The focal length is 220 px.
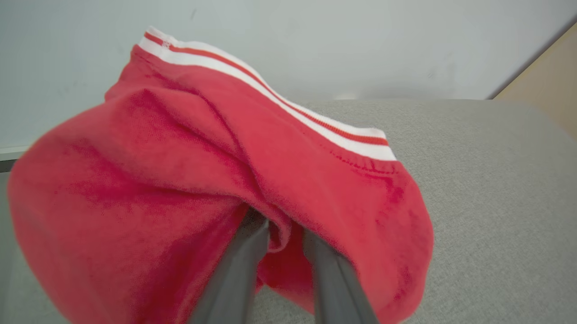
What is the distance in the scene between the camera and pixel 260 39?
0.402 meters

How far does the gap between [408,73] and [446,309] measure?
0.601 m

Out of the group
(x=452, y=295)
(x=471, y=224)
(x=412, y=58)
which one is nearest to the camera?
(x=452, y=295)

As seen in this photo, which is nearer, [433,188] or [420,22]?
[433,188]

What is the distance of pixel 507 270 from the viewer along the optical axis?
0.537 feet

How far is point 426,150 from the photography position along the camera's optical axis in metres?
0.231

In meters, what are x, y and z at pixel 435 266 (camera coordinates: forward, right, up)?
(0.157, 0.108, -0.064)

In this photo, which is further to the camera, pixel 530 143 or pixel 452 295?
pixel 530 143

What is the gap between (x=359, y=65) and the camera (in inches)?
20.01

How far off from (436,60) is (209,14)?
0.551 metres

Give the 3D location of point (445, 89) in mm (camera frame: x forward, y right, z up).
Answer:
(661, 486, 275)

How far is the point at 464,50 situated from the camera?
543 mm

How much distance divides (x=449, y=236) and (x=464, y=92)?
0.758 meters

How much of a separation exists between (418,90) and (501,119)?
1.259 ft

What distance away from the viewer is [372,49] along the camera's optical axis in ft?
1.579

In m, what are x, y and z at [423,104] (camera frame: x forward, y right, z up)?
(0.287, 0.180, 0.099)

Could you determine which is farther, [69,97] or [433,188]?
[69,97]

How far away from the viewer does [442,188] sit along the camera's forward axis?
20.2 centimetres

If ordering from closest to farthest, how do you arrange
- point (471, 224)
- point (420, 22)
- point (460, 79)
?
point (471, 224) < point (420, 22) < point (460, 79)

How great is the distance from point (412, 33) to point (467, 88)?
1.192 feet

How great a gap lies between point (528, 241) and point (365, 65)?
0.464 m

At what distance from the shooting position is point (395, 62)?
1.732ft

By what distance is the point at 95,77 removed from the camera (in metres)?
0.369
